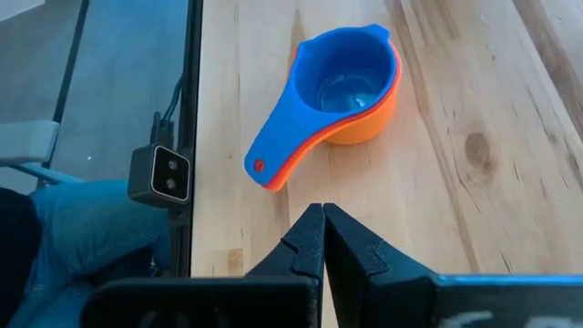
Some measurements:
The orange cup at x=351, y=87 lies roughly 17.1 centimeters from the fingertips.
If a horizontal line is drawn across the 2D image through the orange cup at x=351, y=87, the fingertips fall below it.
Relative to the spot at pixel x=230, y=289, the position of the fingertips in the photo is higher.
